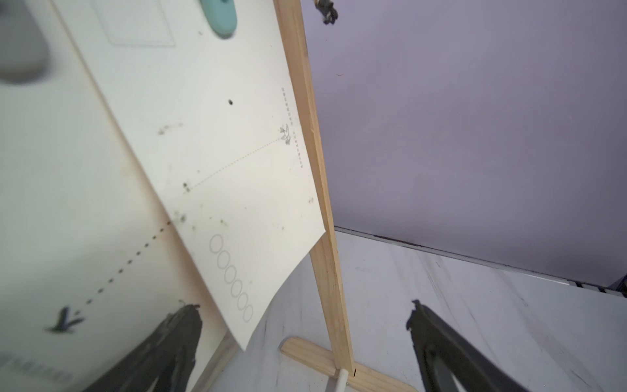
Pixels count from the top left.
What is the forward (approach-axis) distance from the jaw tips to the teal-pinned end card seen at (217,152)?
1.4 in.
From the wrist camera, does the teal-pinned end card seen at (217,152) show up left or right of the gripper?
Left.
